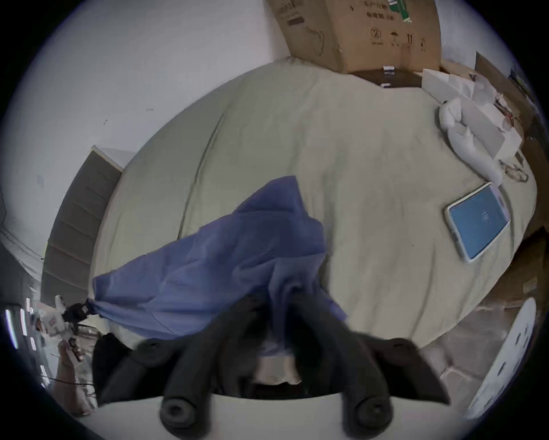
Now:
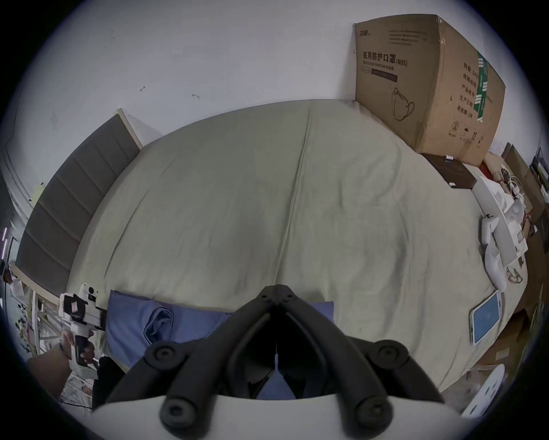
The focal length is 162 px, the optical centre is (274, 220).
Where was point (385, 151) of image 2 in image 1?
[301, 84]
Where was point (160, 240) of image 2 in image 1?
[133, 224]
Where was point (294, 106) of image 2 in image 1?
[231, 84]
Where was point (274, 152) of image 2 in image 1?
[203, 127]
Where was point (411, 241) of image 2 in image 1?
[312, 142]
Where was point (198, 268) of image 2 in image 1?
[150, 229]
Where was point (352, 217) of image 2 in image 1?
[248, 146]
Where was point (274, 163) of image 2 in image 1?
[201, 135]
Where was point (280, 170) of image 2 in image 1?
[203, 138]
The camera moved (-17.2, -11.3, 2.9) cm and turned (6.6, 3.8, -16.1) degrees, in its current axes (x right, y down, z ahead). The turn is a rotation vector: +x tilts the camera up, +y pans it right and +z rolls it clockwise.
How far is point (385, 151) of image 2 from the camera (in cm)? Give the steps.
Same point in image 1: (301, 84)
Lens distortion: too large to triangulate
Depth by eye ≈ 37.3 cm
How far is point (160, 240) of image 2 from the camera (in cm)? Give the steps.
Same point in image 1: (133, 224)
Lens distortion: too large to triangulate
Depth by eye ≈ 30.8 cm
